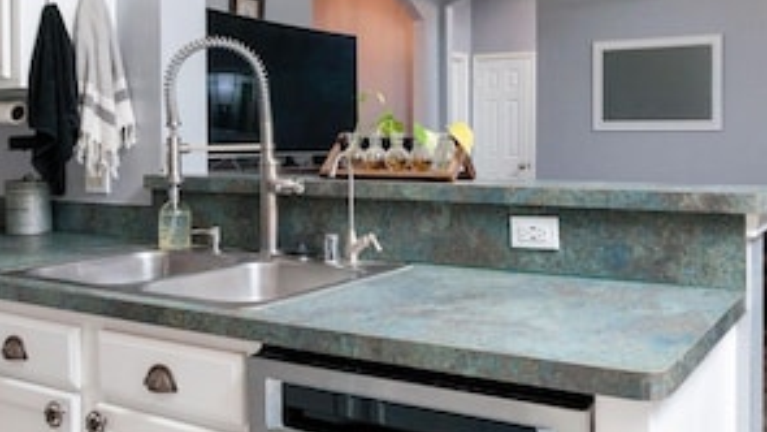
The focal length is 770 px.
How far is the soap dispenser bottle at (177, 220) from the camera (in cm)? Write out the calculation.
Opposite edges: (174, 190), (174, 251)
True span ≈ 16.3 cm
Span in pixels = 251 - 190 = 61 px
Distance from the camera = focal length × true span / span in pixels = 770 × 16.3 / 61 = 205.8 cm
